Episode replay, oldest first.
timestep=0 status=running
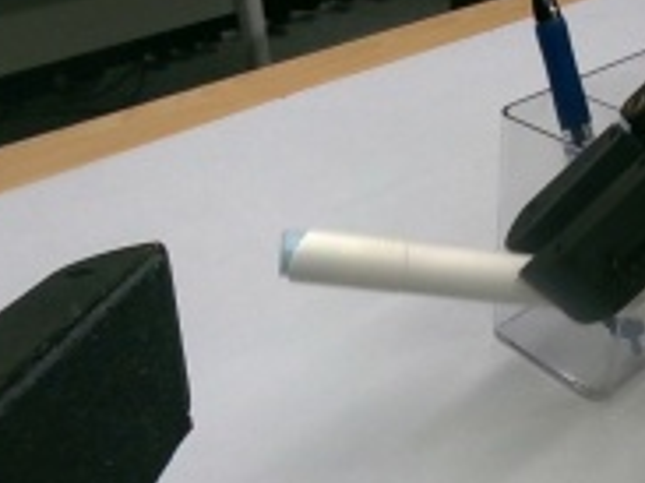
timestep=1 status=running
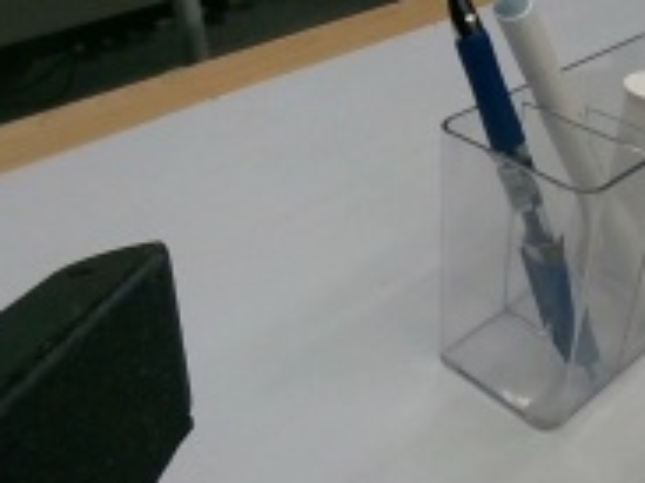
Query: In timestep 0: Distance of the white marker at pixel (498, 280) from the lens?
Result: The picture puts the white marker at pixel (498, 280) at a depth of 181 mm.
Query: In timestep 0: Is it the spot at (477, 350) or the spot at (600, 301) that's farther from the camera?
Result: Comparing the spot at (477, 350) with the spot at (600, 301), the object at greater depth is the spot at (477, 350).
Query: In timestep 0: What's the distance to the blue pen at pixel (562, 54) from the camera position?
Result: From where the picture was taken, the blue pen at pixel (562, 54) is about 267 mm away.
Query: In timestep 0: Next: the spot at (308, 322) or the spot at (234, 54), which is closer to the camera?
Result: Between the spot at (308, 322) and the spot at (234, 54), the one that comes first in depth is the spot at (308, 322).
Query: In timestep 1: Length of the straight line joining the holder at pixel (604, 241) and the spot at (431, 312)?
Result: Straight-line distance, the holder at pixel (604, 241) to the spot at (431, 312): 116 mm.
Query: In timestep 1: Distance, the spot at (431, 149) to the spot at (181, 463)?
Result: The spot at (431, 149) and the spot at (181, 463) are 241 mm apart.
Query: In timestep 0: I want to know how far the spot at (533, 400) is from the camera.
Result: The estimated depth of the spot at (533, 400) from the camera is 287 mm.
